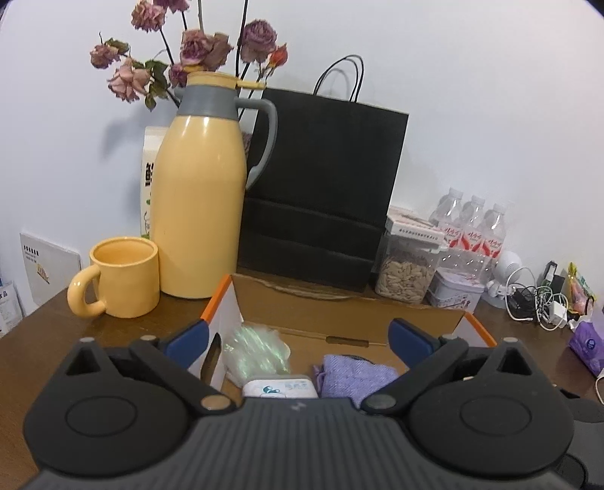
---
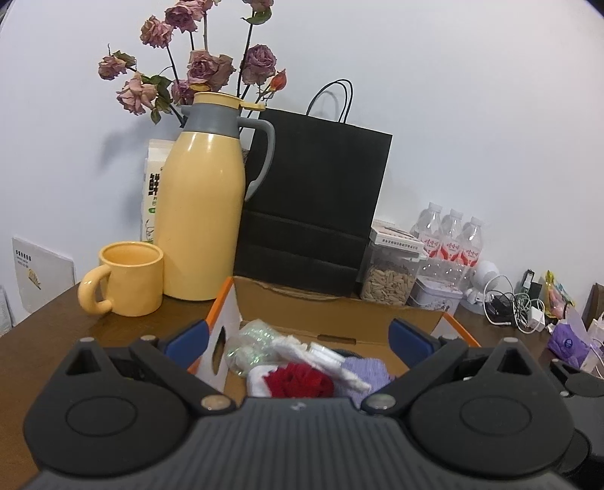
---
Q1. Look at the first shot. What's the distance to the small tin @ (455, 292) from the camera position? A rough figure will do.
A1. approx. 48cm

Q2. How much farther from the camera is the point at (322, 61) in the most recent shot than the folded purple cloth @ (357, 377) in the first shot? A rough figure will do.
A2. 28cm

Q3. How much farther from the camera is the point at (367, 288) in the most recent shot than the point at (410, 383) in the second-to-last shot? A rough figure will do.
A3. 48cm

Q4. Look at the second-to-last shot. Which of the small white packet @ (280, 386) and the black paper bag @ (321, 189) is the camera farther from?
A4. the black paper bag

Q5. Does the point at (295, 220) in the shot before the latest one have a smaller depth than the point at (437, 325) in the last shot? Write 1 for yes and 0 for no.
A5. 0

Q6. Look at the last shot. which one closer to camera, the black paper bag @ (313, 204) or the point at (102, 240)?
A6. the black paper bag @ (313, 204)

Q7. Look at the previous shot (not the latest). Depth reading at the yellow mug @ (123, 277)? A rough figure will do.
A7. approx. 29cm

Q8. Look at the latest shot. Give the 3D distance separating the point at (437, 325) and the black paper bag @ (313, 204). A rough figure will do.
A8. approx. 31cm

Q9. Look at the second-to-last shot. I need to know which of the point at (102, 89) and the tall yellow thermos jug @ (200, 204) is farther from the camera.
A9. the point at (102, 89)

